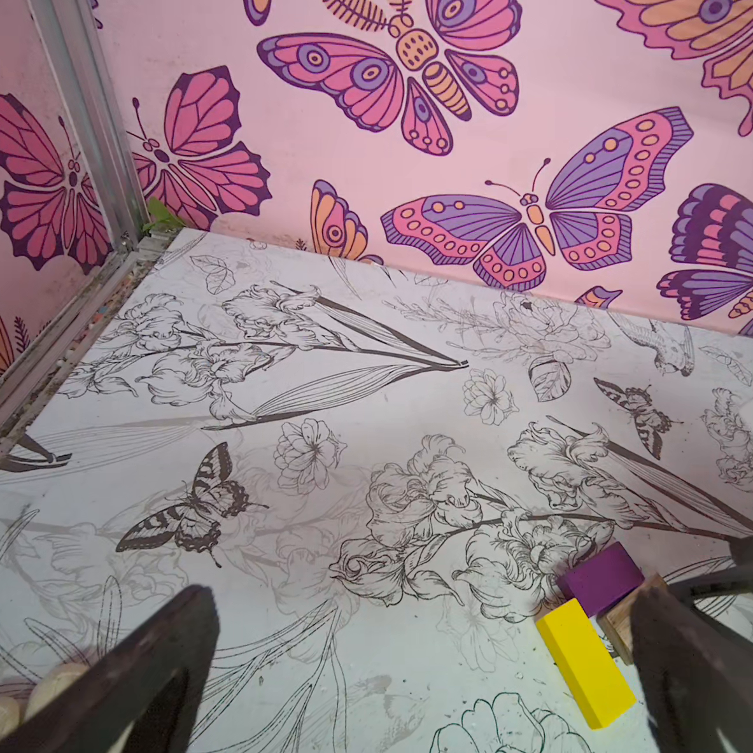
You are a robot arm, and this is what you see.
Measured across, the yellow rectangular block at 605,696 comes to 0.033 m.
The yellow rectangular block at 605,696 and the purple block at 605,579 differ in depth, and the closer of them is the yellow rectangular block.
